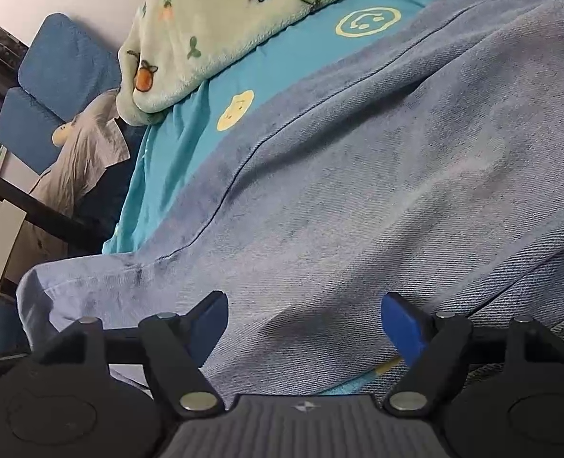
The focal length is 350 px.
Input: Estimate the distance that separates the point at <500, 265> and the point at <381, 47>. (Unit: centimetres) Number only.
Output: 17.5
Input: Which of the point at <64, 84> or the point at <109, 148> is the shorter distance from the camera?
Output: point at <109, 148>
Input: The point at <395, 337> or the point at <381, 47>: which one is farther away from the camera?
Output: point at <381, 47>
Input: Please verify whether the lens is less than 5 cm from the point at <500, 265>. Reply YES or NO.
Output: NO
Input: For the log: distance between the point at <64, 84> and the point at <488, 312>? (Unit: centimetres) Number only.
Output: 136.8
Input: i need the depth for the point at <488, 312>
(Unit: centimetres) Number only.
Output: 11.0
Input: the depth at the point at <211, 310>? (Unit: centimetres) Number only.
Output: 11.8
